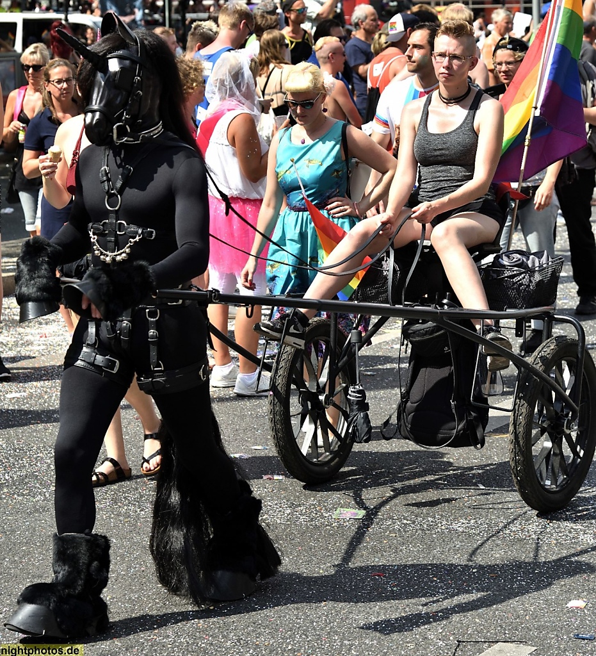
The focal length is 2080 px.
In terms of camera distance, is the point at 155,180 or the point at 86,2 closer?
the point at 155,180

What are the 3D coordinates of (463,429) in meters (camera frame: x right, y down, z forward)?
(0.74, 0.45, 9.28)

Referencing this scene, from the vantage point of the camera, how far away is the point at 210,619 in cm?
725

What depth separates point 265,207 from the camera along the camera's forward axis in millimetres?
11719

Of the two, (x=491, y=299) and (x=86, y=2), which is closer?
(x=491, y=299)

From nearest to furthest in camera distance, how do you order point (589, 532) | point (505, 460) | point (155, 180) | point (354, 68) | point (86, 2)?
point (155, 180)
point (589, 532)
point (505, 460)
point (354, 68)
point (86, 2)

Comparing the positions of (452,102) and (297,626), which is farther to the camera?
(452,102)

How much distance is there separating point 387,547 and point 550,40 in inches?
131

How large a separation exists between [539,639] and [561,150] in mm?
4497

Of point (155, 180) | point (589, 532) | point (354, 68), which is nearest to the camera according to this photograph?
point (155, 180)

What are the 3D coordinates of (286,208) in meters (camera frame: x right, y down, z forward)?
(-0.06, -0.66, 11.53)

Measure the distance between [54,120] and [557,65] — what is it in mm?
3974

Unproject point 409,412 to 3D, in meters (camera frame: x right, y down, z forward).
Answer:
(0.51, 0.39, 9.55)

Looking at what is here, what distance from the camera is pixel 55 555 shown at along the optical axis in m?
6.76

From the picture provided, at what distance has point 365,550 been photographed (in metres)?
8.48

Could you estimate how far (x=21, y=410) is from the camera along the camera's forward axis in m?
12.9

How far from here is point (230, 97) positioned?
13352 millimetres

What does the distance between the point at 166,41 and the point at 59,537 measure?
1823mm

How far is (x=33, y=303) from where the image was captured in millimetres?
6578

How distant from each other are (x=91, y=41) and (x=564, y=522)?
24354 mm

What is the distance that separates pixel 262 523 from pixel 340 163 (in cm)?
262

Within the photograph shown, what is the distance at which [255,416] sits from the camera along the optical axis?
12.5 metres

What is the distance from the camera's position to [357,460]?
10766 millimetres
